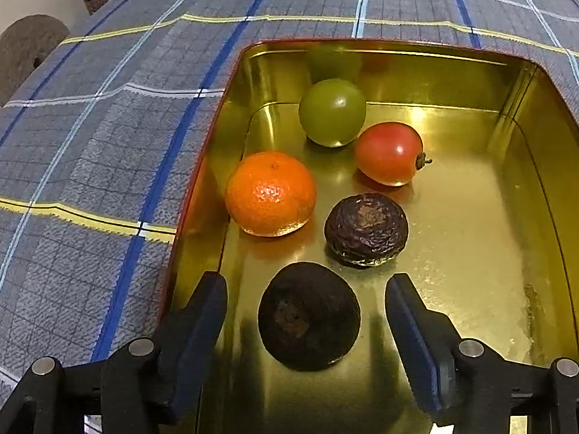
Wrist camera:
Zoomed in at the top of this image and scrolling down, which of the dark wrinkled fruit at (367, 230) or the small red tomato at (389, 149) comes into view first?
the small red tomato
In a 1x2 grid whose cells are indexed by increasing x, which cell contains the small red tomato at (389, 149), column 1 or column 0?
column 1
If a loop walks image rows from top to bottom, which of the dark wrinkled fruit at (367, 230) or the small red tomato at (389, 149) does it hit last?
the dark wrinkled fruit
